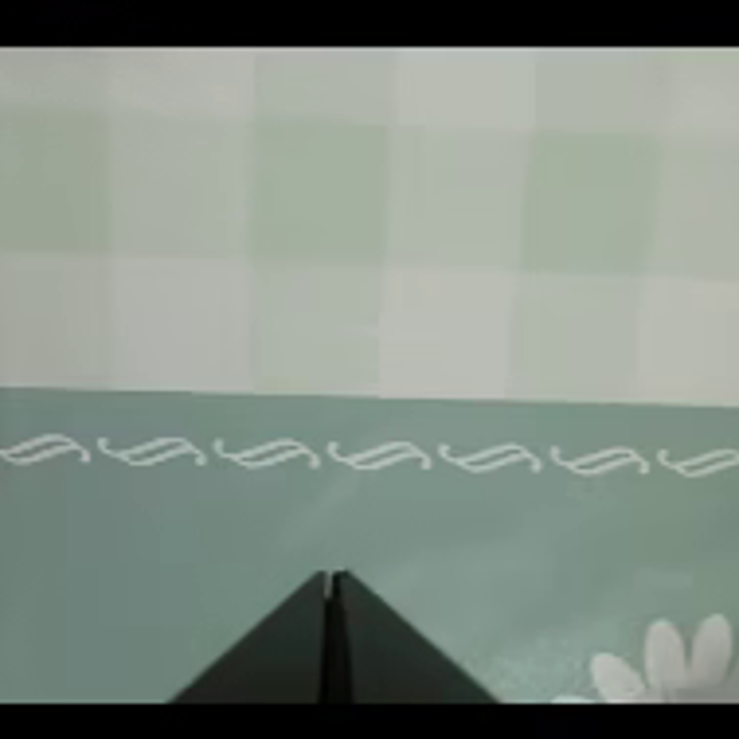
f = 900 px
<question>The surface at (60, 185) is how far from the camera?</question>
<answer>26.8 cm</answer>
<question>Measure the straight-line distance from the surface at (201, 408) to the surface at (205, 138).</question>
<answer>8.4 cm</answer>
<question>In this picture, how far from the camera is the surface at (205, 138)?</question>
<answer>27.0 cm</answer>
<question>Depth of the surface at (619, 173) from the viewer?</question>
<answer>28.8 cm</answer>
